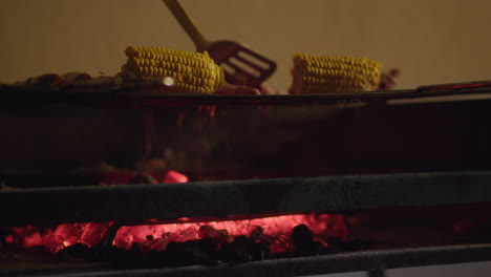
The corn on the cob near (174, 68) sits 698 mm from the camera.
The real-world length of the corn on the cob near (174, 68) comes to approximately 95 mm.
